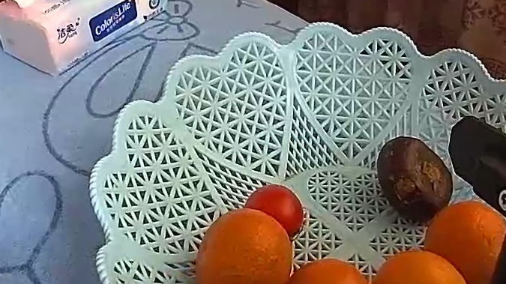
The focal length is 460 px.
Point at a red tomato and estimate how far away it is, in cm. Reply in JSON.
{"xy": [273, 198], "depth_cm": 19.6}
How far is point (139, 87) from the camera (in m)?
0.301
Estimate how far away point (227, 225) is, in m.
0.169
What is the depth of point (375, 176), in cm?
23.8
